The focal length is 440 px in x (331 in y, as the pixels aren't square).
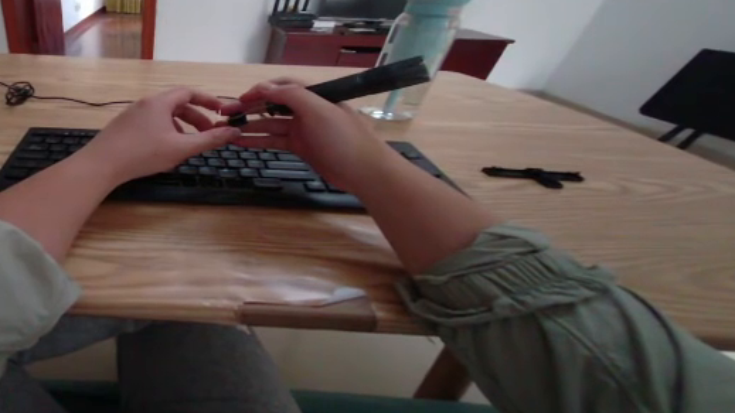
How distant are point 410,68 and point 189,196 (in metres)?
0.206

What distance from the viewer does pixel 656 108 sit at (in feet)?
9.297

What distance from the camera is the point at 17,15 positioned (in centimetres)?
187.5

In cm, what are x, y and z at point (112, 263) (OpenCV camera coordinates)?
(-16.4, 5.8, 27.5)

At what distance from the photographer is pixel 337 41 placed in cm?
245.5

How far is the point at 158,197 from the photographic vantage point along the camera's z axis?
34.6cm

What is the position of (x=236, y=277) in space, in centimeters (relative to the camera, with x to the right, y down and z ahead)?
(-8.4, 6.7, 30.8)

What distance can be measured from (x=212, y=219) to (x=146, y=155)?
0.317ft

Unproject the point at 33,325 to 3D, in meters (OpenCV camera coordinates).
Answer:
(-0.160, 0.087, 0.190)

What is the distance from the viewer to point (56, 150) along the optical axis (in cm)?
34.2

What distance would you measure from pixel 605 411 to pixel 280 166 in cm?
27.7

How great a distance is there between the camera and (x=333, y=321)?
0.308 meters

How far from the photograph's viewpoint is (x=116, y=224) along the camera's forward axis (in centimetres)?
30.8

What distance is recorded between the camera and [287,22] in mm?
2356

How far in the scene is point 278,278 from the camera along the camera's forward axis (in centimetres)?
32.0
